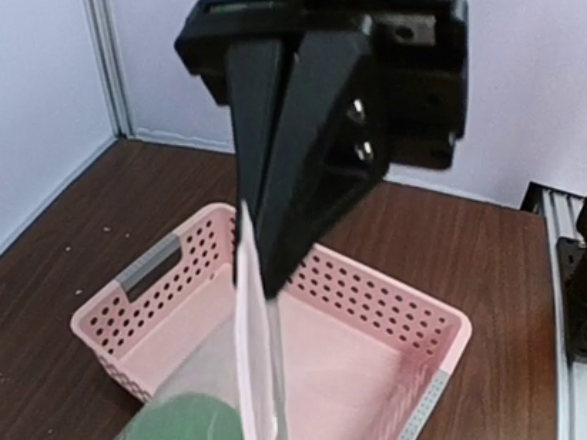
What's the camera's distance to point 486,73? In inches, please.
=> 23.8 inches
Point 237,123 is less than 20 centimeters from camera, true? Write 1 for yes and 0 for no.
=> 1
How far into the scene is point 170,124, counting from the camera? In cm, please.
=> 81.1 centimeters
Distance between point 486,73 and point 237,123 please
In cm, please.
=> 57.0 centimeters
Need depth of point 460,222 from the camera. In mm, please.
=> 618 millimeters
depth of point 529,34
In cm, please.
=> 55.5 centimeters
